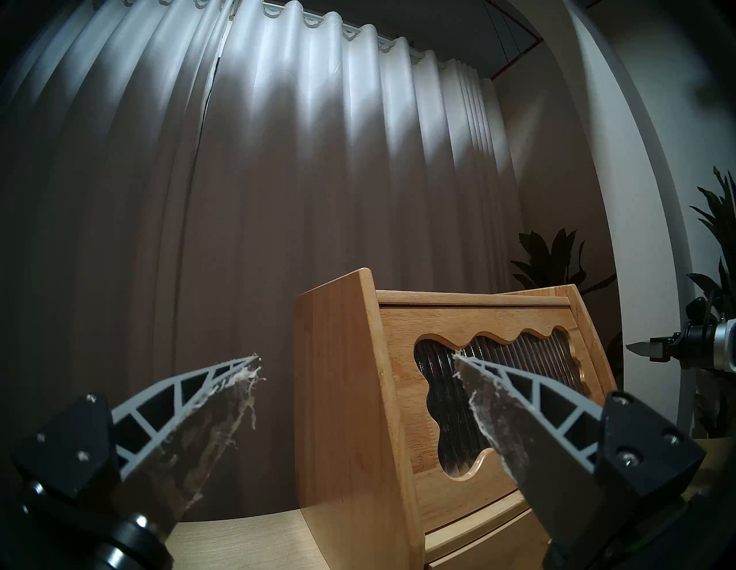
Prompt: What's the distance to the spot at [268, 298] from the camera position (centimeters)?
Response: Looks like 100.7 cm.

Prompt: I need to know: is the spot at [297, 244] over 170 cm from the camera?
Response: No

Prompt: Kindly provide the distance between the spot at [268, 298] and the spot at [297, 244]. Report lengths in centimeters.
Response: It comes to 24.6 cm.

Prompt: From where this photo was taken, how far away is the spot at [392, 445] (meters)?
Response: Looks like 0.197 m.

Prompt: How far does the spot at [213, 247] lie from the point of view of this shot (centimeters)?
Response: Approximately 95.7 cm.

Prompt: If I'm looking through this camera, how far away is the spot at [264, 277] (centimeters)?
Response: 101.6 cm.

